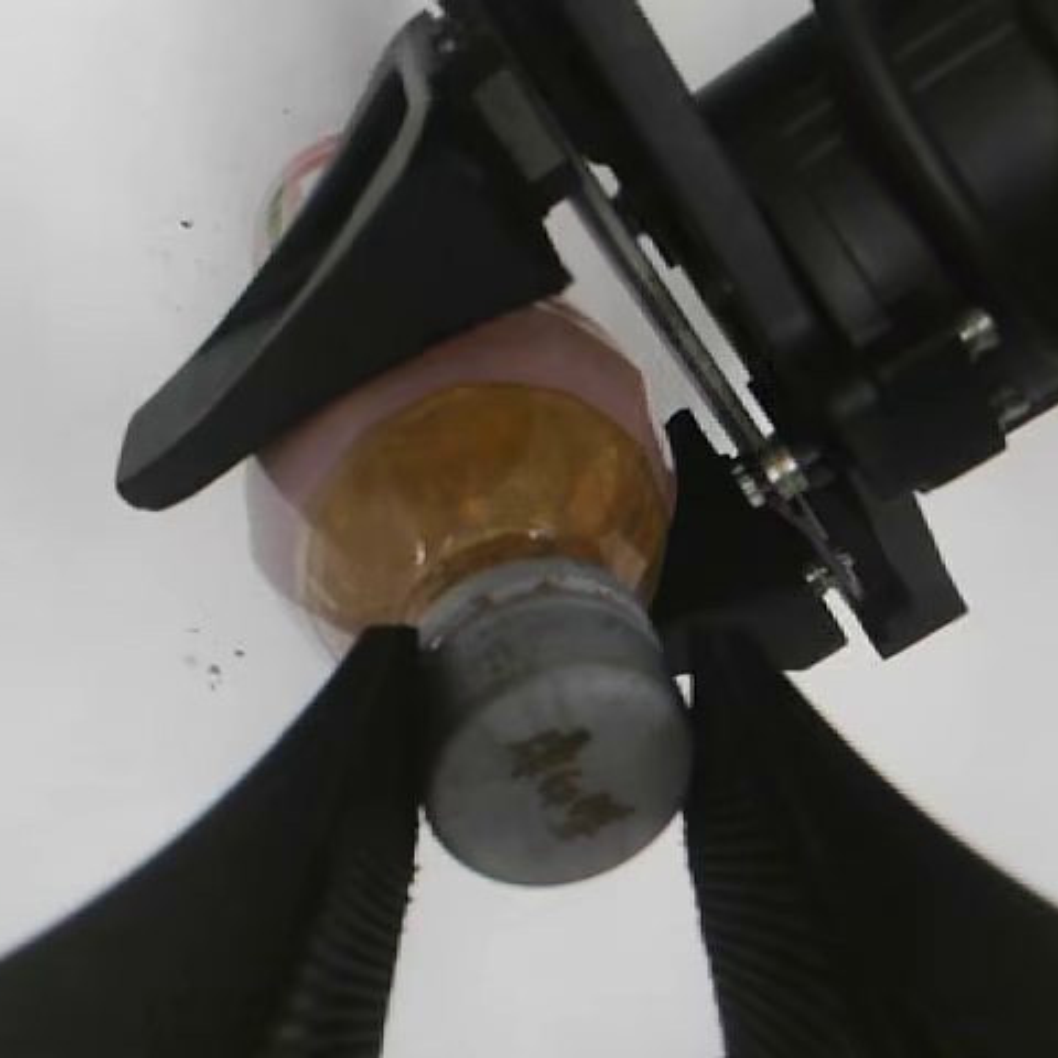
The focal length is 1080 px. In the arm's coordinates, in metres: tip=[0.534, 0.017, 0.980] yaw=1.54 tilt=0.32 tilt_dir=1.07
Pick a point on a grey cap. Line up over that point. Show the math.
Grey cap: pixel (554, 737)
Where the gripper would land: (559, 715)
Gap right in the picture: about -0.004 m
Gap up in the picture: about 0.010 m (as if seen from straight overhead; perspective puts the point's pixel below the landing spot)
Picture right, in the arm's axes = (cos(yaw), sin(yaw)) = (cos(1.54), sin(1.54)) = (0.031, 1.000)
Picture up, in the arm's axes = (-sin(yaw), cos(yaw)) = (-1.000, 0.031)
Move = gap right * picture right + gap up * picture up = -0.004 * (0.031, 1.000) + 0.010 * (-1.000, 0.031) = (-0.010, -0.004) m
Target = tip + move = (0.534, 0.017) + (-0.010, -0.004) = (0.524, 0.013) m
Length of the move = sqrt((-0.010)^2 + (-0.004)^2) = 0.011 m
Already lined up (within 0.02 m)? 0.011 < 0.02, so yes
